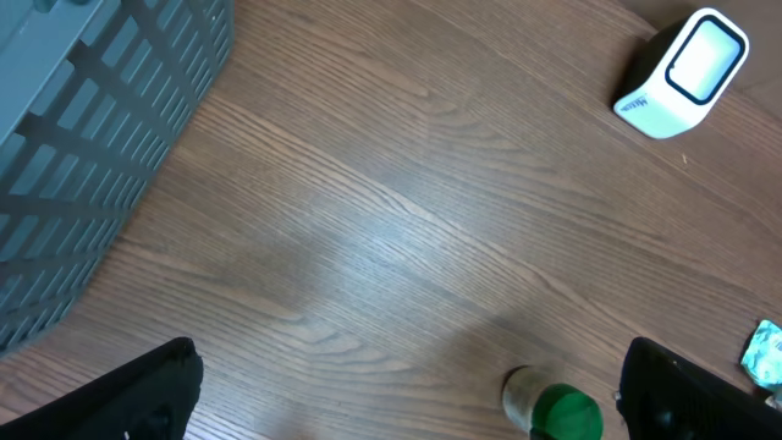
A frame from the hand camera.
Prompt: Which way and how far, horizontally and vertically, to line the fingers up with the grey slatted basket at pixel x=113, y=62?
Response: About 13.7 centimetres left and 5.7 centimetres up.

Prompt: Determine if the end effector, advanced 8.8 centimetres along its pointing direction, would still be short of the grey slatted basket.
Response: Yes.

